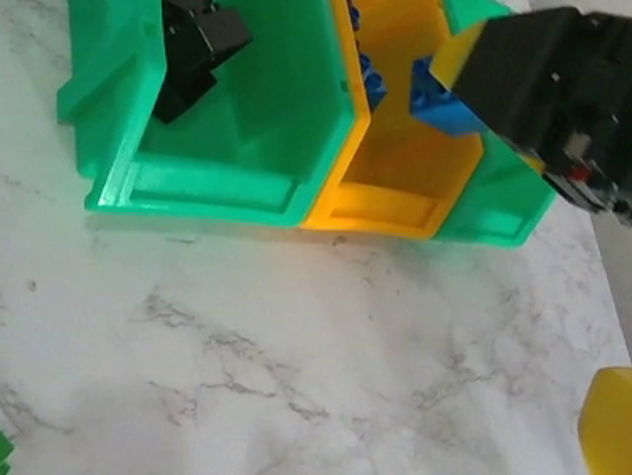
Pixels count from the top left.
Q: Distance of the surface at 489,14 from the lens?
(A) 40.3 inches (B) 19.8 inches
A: (B)
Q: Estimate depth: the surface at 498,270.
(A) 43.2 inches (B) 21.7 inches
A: (B)
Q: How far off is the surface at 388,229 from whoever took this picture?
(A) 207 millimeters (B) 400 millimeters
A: (B)
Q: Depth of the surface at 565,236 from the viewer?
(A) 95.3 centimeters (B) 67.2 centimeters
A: (B)
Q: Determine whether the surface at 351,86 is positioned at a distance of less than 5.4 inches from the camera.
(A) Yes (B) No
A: (B)
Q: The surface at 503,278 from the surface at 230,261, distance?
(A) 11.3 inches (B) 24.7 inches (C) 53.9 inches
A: (A)
